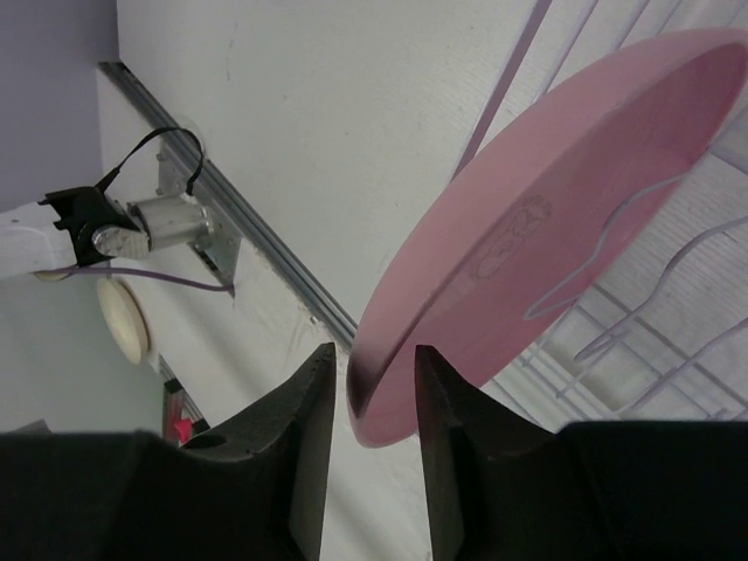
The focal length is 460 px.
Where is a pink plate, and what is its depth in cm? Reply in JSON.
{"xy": [627, 125], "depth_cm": 15.0}
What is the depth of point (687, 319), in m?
0.250
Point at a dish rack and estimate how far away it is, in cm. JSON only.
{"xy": [616, 357], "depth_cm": 28.5}
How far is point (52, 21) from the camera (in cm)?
60.4
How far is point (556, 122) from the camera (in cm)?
10.5
